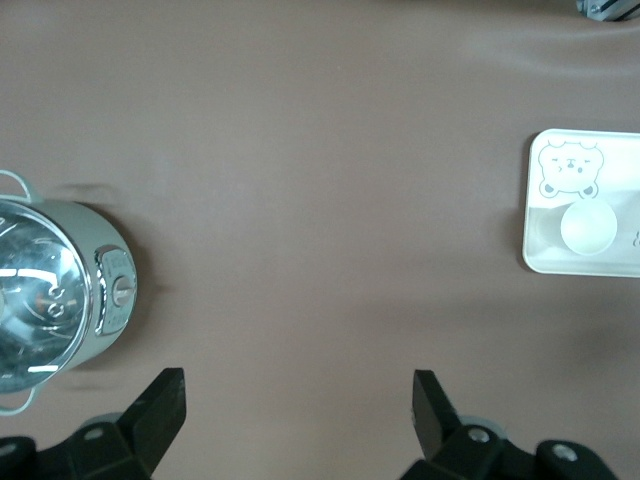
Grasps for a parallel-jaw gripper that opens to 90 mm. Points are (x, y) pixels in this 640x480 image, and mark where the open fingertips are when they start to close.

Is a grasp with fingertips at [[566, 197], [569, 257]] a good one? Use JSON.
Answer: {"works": true}

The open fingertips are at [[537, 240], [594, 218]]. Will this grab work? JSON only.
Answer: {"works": false, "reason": "finger_hits_object"}

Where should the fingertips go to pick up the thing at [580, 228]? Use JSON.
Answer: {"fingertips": [[573, 258], [576, 195]]}

